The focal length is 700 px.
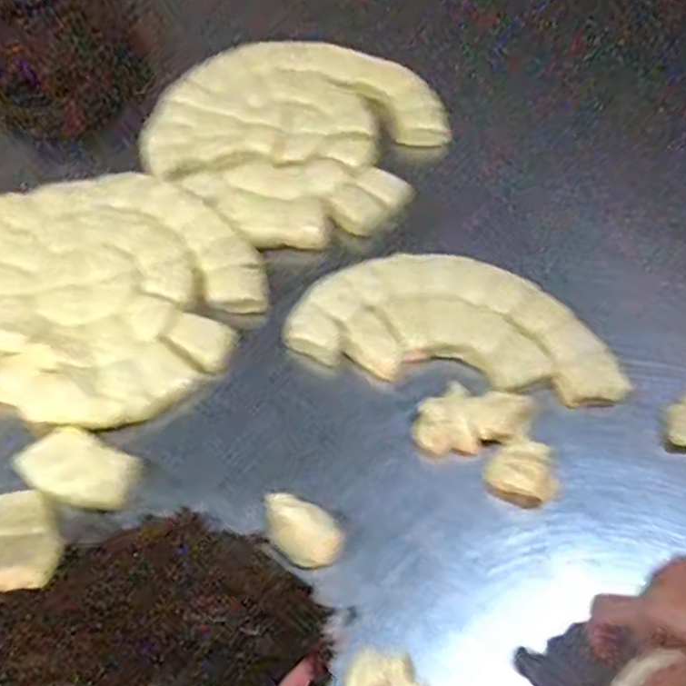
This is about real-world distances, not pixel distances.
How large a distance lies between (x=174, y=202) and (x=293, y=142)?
0.17 meters

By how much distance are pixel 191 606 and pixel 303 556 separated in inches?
3.87

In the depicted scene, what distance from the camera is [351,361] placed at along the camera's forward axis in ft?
2.28

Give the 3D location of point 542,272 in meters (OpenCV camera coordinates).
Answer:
(0.219, -0.077, 0.769)

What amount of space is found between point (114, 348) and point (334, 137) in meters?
0.38

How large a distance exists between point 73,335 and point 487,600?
46.9cm

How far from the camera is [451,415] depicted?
0.64 m

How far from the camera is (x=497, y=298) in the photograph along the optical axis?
2.322 ft

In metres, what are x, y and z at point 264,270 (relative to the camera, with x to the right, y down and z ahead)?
(-0.084, -0.078, 0.765)

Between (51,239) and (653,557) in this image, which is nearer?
(653,557)

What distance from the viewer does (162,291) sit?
741 mm

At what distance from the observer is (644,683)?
429 millimetres

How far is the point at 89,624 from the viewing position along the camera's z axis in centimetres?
51.9

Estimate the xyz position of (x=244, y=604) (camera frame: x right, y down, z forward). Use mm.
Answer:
(-79, 210, 547)

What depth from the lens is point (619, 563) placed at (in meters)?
0.58

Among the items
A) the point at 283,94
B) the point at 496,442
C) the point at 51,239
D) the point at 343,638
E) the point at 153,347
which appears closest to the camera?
the point at 343,638

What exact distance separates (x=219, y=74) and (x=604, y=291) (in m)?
0.57

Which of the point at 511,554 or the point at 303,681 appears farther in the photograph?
the point at 511,554

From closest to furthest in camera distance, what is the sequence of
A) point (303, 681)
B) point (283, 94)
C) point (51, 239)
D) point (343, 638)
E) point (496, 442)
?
point (303, 681)
point (343, 638)
point (496, 442)
point (51, 239)
point (283, 94)

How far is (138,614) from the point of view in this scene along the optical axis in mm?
527

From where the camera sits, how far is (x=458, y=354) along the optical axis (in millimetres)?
697

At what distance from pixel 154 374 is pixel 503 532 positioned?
36.3 centimetres

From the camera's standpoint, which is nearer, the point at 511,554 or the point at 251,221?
the point at 511,554
